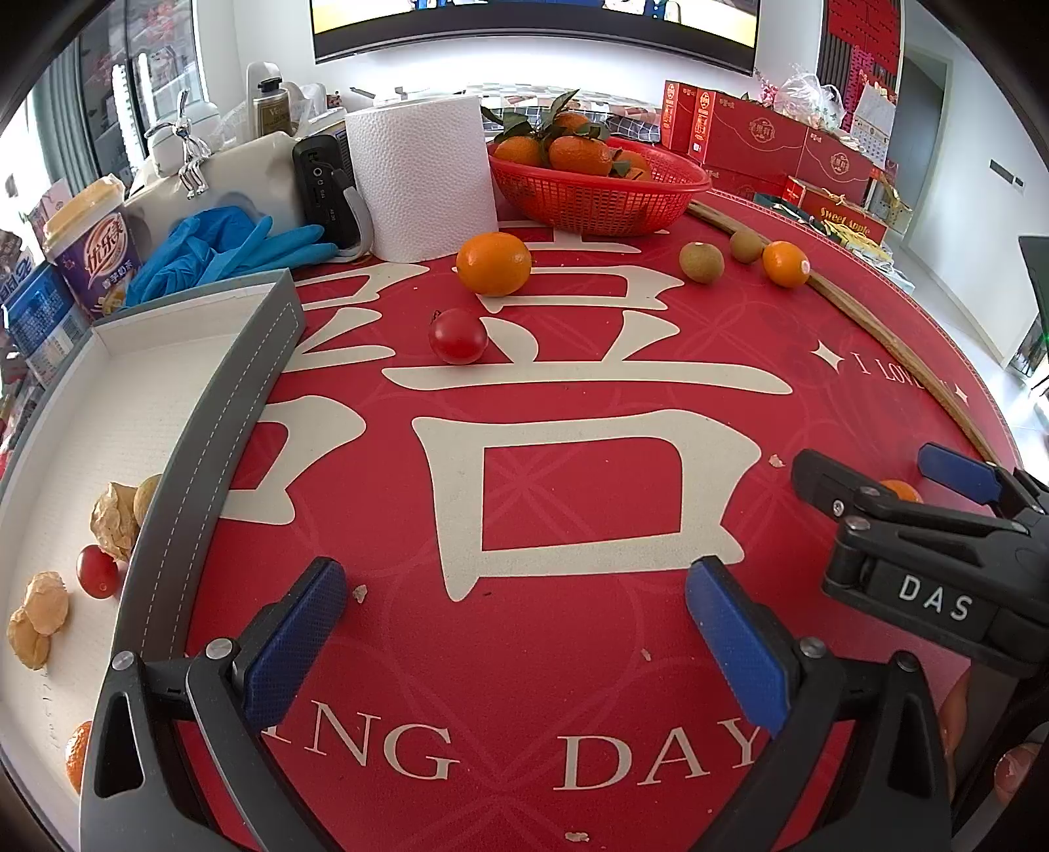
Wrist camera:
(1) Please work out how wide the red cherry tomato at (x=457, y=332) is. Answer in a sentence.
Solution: The estimated width of the red cherry tomato at (x=457, y=332) is 24 mm.
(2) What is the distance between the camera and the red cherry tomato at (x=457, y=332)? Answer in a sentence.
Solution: The red cherry tomato at (x=457, y=332) appears at a camera distance of 152 mm.
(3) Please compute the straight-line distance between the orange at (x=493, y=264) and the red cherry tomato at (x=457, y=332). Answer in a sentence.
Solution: The orange at (x=493, y=264) and the red cherry tomato at (x=457, y=332) sit about 47 mm from each other.
